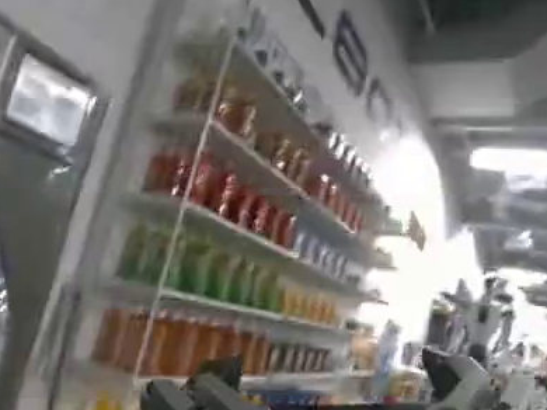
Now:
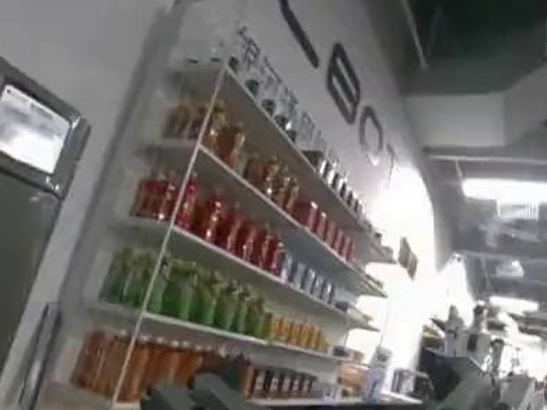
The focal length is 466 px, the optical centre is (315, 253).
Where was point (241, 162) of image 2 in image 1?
[252, 136]
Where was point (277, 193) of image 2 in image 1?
[287, 166]
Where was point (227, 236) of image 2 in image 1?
[240, 211]
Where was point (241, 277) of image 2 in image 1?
[255, 252]
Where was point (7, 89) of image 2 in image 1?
[27, 59]
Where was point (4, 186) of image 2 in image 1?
[28, 160]
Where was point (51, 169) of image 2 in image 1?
[72, 142]
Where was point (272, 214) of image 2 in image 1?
[284, 188]
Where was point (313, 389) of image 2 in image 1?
[326, 363]
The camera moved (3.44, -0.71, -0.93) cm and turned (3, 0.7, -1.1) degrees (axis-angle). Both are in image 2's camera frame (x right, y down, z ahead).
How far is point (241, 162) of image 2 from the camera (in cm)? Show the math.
Same point in image 1: (252, 136)
Lens distortion: small
Corrected for the turn = (252, 136) rotated by (-3, -0.7, 1.1) degrees = (249, 160)
Shift in x = 249 - 241 = 8 px, too small to triangulate
Depth ≈ 208.9 cm
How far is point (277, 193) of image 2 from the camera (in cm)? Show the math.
Same point in image 1: (287, 166)
Lens distortion: small
Corrected for the turn = (287, 166) rotated by (-3, -0.7, 1.1) degrees = (283, 190)
Shift in x = 283 - 277 = 6 px, too small to triangulate
Depth ≈ 241.2 cm
